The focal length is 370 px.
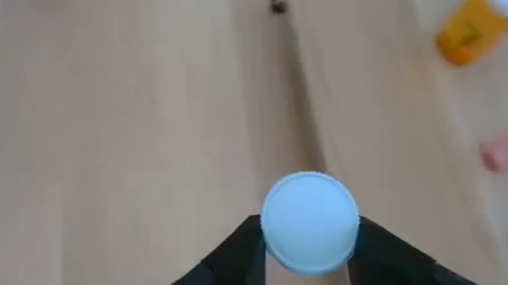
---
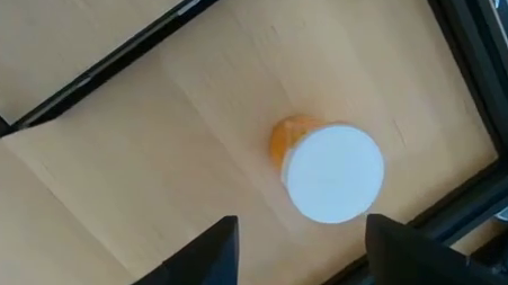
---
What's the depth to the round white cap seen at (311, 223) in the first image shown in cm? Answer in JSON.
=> {"estimate_cm": 9.5}
